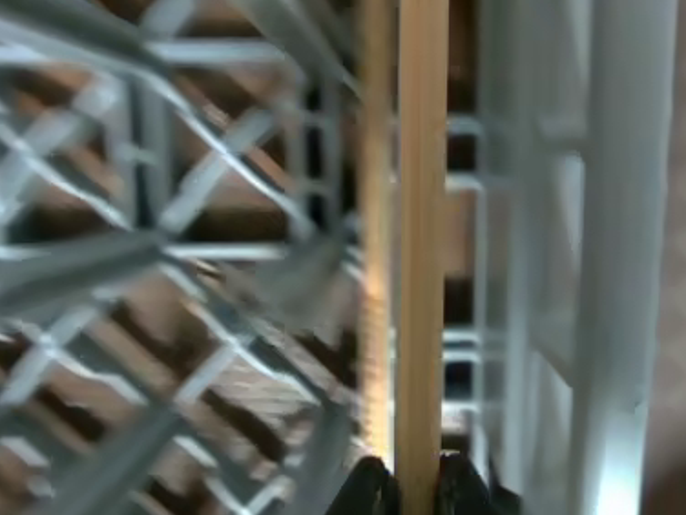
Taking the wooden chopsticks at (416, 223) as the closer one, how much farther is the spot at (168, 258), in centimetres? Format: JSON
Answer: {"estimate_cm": 10.2}
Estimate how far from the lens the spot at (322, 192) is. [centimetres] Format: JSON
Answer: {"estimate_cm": 17.1}
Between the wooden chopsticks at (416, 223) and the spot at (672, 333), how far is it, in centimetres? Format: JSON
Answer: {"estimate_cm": 14.1}
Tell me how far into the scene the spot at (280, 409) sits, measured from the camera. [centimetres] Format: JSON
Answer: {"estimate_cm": 19.2}
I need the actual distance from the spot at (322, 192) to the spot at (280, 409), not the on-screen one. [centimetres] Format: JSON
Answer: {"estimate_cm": 7.2}
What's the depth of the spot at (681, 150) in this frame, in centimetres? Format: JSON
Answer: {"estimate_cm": 16.9}
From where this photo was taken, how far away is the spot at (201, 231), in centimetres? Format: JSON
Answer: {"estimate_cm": 17.8}
